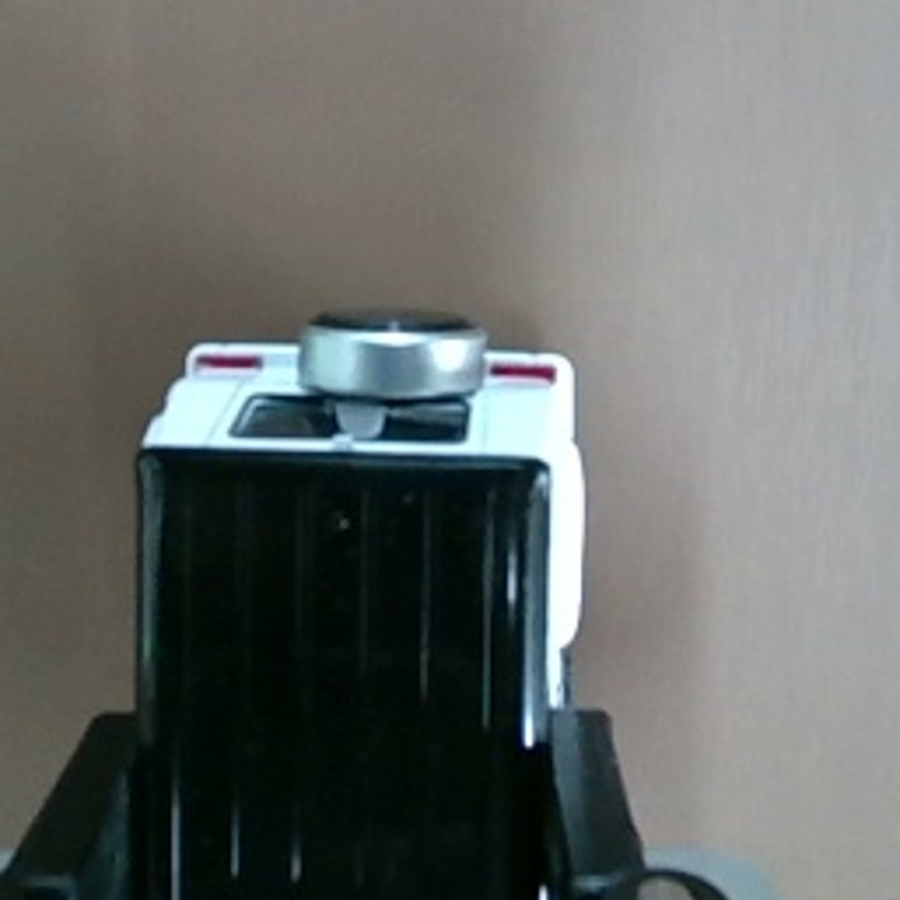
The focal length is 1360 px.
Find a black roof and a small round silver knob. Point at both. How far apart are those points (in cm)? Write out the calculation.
Black roof: pixel (341, 726), depth: about 13.2 cm
Small round silver knob: pixel (390, 355), depth: about 14.1 cm
Gap in the image plane: about 3.6 cm
Depth gap = 14.1 - 13.2 = 0.9 cm
Distance = sqrt(gap in the image plane^2 + depth gap^2) = sqrt(3.6^2 + 0.9^2) = 3.7 cm
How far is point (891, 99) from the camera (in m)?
0.177
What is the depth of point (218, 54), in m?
0.182
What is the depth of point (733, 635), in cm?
18.3
